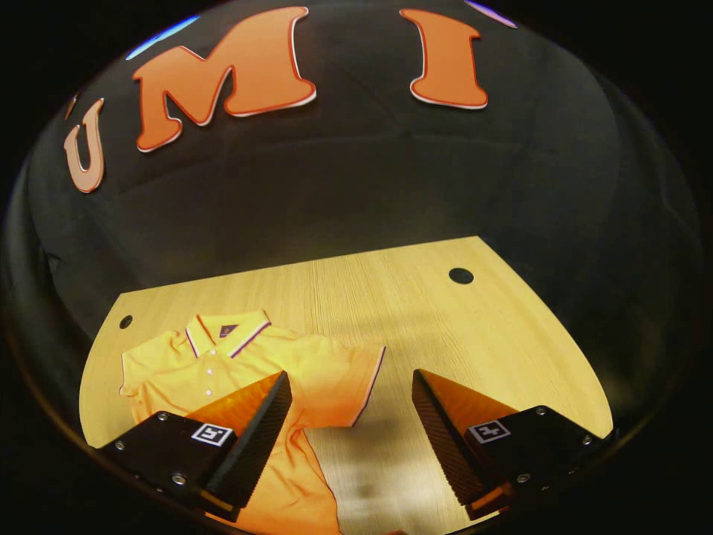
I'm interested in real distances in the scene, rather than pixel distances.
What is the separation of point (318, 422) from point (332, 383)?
0.223 ft

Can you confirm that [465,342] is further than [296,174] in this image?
No

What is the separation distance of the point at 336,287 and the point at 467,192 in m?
0.388

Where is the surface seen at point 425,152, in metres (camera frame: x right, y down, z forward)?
(0.136, -0.254, 0.400)

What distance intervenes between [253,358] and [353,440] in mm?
205

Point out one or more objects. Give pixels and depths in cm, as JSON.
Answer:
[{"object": "light wooden table", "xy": [390, 311], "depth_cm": 40.6}]

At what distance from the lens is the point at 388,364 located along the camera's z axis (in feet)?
1.032

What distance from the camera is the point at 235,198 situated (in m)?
0.402

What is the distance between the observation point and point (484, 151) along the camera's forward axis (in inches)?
15.90

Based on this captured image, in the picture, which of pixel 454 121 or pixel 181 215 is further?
pixel 181 215

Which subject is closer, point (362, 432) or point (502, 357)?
point (362, 432)

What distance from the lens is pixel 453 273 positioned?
482 mm

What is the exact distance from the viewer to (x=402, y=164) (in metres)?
0.415

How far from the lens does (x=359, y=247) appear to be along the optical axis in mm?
556

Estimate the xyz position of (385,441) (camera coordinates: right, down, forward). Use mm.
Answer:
(38, 238, 211)

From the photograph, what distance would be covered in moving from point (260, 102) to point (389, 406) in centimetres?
55.0

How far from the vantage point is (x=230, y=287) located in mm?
495

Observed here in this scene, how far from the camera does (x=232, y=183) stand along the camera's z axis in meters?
0.378
